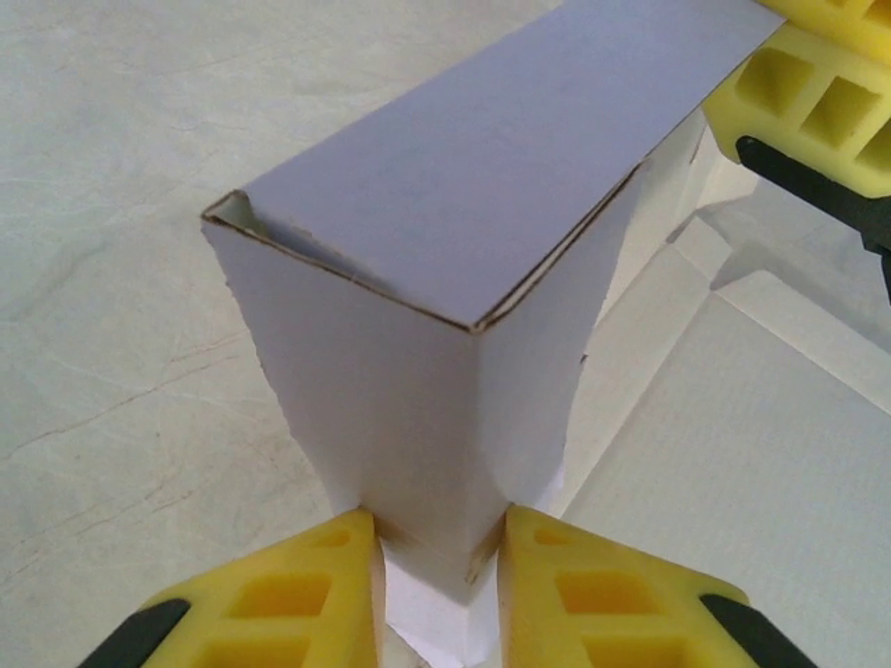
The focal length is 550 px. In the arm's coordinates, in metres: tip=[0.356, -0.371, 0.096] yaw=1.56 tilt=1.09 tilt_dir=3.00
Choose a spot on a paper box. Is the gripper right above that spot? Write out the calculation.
Paper box: pixel (487, 153)
Where the gripper would land: (442, 542)
Gap right in the picture ≈ -0.007 m, ignoring height (the point only appears right of the landing spot because of the viewpoint)
Gap up in the picture ≈ 0.028 m
Picture right, in the arm's axes = (cos(yaw), sin(yaw)) = (cos(1.56), sin(1.56)) = (0.011, 1.000)
Picture up, in the arm's axes = (-sin(yaw), cos(yaw)) = (-1.000, 0.011)
Move = gap right × picture right + gap up × picture up = -0.007 × (0.011, 1.000) + 0.028 × (-1.000, 0.011) = (-0.028, -0.007) m
New position = tip + move = (0.356, -0.371) + (-0.028, -0.007) = (0.328, -0.378) m
Length of the move = √((-0.028)² + (-0.007)²) = 0.029 m
Lined up (within 0.02 m)? 0.029 ≥ 0.02, so no
